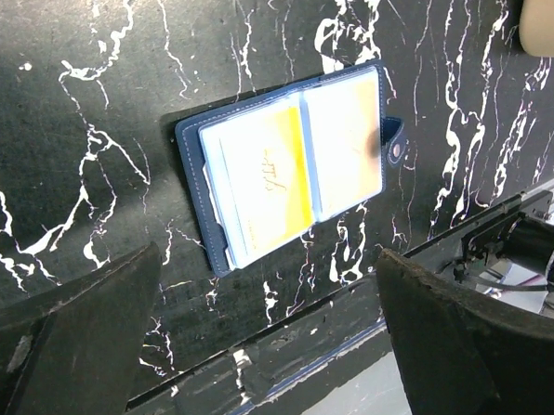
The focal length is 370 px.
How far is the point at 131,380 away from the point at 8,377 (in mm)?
62

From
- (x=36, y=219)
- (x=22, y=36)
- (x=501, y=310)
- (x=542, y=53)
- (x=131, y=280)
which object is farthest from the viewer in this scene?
(x=542, y=53)

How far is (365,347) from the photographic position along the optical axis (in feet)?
1.249

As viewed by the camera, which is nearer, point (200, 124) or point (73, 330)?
point (73, 330)

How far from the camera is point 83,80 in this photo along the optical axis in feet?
0.533

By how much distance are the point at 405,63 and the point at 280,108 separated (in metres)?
0.123

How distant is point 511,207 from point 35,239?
51.0cm

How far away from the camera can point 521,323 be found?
73mm

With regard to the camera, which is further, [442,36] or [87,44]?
[442,36]

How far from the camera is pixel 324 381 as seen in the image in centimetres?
36.1

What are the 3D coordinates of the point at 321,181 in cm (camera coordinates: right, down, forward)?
(3.0, -1.8, 25.0)

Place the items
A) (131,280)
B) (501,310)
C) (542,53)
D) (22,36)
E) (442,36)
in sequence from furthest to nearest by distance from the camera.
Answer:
1. (542,53)
2. (442,36)
3. (22,36)
4. (131,280)
5. (501,310)

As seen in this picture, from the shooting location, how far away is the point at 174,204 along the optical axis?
0.683 ft

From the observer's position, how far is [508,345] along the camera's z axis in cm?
6.6

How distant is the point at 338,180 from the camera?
0.259m

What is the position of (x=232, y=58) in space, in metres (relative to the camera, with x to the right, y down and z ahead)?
(-0.024, -0.082, 0.198)

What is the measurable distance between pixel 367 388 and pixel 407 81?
0.336 meters

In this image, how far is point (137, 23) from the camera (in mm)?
167

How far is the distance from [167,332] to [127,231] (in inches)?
3.12

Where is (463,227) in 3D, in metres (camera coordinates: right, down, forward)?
(0.211, 0.023, 0.414)

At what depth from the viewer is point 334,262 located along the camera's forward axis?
30.6 cm

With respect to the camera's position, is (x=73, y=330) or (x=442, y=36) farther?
(x=442, y=36)

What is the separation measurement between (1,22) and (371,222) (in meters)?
0.272
